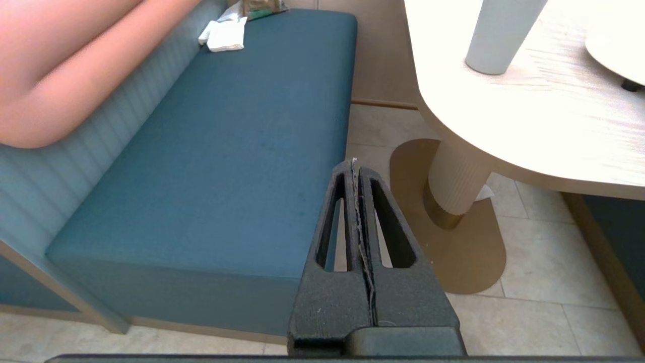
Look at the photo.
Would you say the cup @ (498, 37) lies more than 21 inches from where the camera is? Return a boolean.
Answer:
false
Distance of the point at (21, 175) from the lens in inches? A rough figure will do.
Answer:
19
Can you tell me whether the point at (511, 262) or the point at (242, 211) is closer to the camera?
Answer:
point at (242, 211)
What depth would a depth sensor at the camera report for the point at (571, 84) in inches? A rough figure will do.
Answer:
17
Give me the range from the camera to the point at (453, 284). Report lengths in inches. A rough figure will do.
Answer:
41
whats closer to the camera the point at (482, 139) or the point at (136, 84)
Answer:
point at (482, 139)
